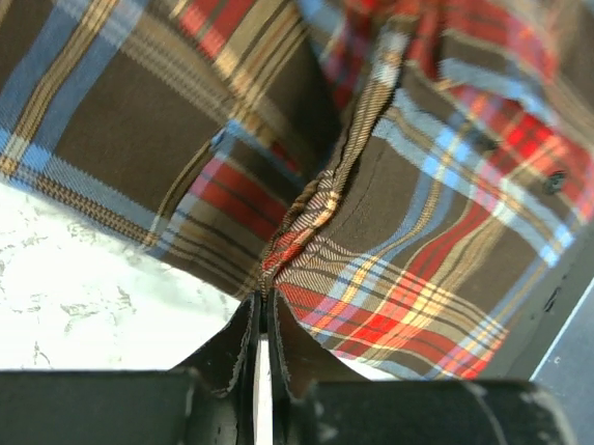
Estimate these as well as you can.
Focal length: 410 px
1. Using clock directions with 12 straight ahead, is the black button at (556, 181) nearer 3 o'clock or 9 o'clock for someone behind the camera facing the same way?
3 o'clock
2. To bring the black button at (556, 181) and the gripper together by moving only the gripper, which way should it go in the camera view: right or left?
right
